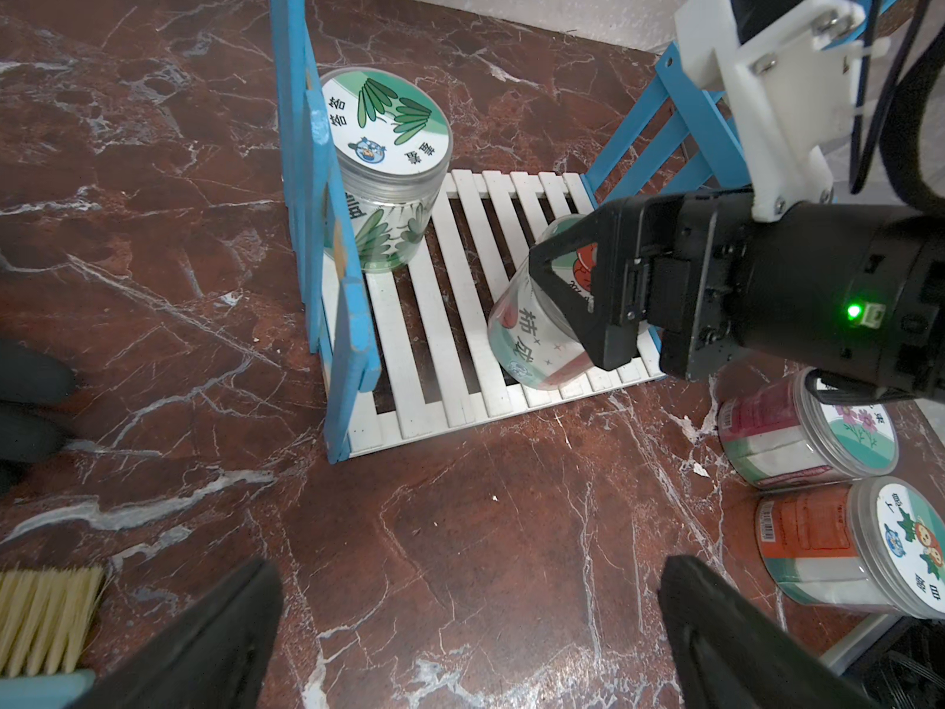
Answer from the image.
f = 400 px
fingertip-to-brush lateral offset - left 202 mm
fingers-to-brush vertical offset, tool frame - down 88 mm
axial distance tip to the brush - 42 mm
